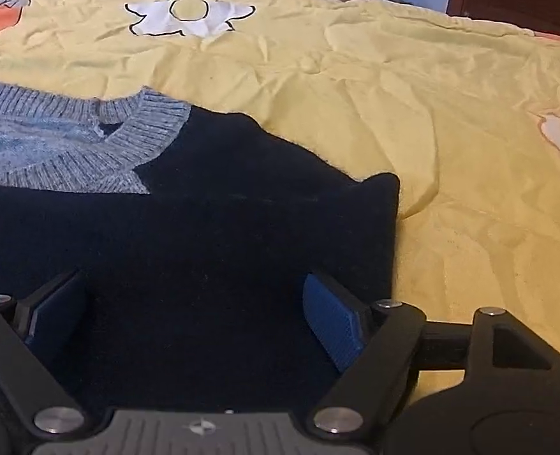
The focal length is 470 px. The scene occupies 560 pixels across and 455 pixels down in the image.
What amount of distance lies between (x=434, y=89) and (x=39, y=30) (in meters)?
0.28

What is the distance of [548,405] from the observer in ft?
0.20

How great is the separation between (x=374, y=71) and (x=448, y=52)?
0.10 metres

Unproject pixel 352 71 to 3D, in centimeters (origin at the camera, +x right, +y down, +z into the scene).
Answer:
(4.7, -9.5, 28.4)

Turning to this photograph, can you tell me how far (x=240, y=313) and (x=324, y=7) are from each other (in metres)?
0.33

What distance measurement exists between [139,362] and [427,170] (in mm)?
158

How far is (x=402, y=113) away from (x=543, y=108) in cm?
12.8

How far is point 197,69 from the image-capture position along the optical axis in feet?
0.87

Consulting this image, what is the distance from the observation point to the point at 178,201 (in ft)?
0.58

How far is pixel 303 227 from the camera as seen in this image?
162 millimetres

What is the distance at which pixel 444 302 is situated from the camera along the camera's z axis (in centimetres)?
16.6

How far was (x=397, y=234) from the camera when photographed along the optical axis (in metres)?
0.19

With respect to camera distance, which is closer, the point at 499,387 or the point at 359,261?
the point at 499,387

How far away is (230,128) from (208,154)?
0.02 metres

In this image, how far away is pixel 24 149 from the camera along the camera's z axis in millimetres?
196

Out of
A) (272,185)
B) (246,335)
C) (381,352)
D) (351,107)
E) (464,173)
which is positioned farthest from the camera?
(351,107)

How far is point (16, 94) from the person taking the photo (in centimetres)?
22.7

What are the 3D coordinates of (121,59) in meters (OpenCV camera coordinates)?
(-0.094, -0.101, 0.263)

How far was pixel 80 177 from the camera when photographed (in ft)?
0.61

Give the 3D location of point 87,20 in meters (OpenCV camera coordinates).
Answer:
(-0.147, -0.160, 0.322)

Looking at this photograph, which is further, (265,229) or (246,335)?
(265,229)

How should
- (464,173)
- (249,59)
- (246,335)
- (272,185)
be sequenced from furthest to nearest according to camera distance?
(249,59), (464,173), (272,185), (246,335)
